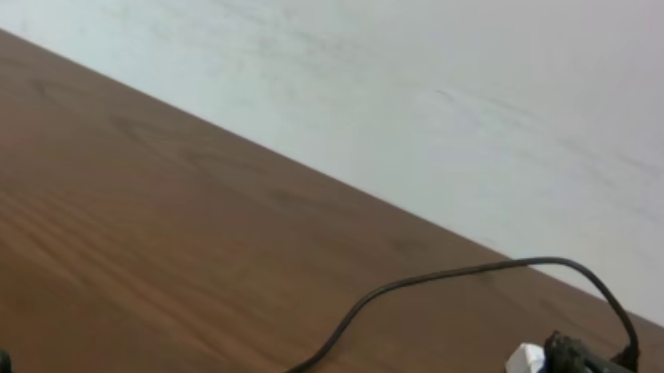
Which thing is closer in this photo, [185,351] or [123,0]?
[185,351]

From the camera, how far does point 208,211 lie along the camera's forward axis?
45.9 cm

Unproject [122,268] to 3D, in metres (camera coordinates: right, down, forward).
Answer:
(-0.149, 0.058, 0.351)

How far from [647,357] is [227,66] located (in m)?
0.53

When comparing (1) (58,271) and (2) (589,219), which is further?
(2) (589,219)

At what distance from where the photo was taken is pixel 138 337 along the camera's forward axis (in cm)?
30.3

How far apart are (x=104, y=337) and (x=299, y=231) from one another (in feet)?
0.74

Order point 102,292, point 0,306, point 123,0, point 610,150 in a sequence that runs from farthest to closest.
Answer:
point 123,0 > point 610,150 > point 102,292 > point 0,306

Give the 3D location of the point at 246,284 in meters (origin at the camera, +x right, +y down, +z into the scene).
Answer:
(-0.066, 0.075, 0.389)

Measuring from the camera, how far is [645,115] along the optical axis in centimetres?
55.3

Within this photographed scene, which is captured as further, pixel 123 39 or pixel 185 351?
pixel 123 39

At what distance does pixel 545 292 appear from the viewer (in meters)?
0.56

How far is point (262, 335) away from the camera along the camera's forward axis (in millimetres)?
346

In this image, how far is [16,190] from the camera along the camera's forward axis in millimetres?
382

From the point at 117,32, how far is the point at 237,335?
46.3 centimetres

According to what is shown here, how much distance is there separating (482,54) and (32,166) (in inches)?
17.70

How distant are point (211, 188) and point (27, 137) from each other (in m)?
0.18

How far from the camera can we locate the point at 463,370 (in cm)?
39.4

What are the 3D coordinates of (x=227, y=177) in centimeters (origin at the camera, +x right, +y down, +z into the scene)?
(-10.9, -0.9, 52.9)

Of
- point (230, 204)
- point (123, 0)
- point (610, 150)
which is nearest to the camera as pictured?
point (230, 204)

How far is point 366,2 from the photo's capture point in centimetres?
56.6

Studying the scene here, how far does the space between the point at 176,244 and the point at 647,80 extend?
472 millimetres

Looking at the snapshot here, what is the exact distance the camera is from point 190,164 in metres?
0.53
